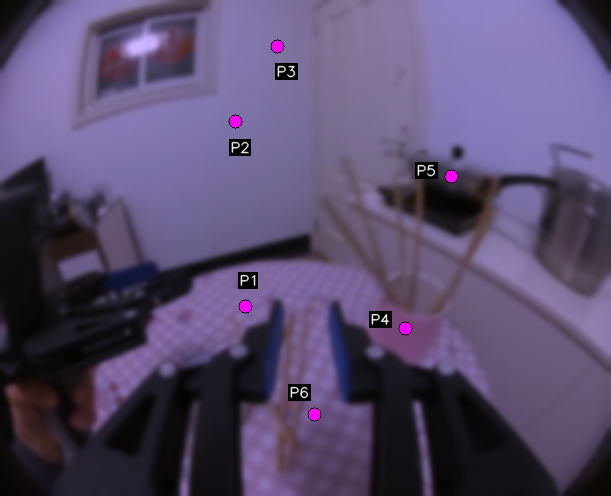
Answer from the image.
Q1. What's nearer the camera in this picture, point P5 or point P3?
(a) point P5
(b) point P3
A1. (a) point P5

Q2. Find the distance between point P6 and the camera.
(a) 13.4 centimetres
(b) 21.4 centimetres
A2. (b) 21.4 centimetres

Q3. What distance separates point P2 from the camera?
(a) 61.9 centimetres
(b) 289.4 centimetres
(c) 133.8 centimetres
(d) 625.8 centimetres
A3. (c) 133.8 centimetres

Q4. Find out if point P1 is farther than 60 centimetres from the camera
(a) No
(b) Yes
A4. (a) No

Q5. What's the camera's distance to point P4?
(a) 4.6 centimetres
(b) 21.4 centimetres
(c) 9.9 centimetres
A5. (b) 21.4 centimetres

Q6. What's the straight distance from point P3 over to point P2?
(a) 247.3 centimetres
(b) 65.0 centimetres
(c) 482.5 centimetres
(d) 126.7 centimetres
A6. (b) 65.0 centimetres

